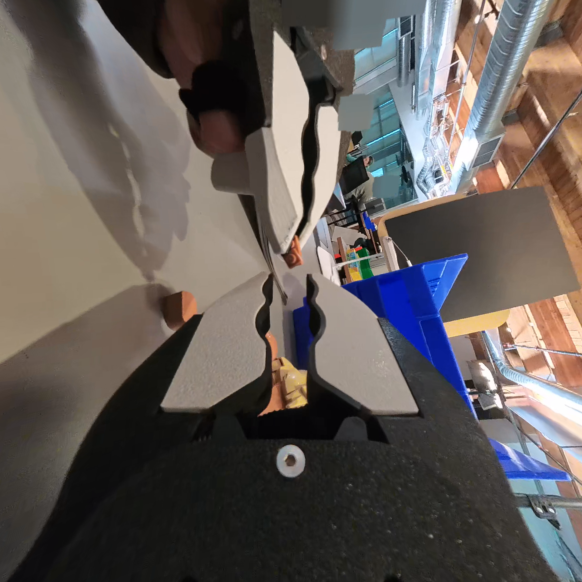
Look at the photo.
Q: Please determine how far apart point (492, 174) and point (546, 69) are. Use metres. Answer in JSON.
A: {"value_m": 2.380}
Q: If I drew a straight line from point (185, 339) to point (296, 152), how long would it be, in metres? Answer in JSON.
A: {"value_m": 0.098}
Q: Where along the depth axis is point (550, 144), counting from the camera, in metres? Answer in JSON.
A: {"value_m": 3.466}
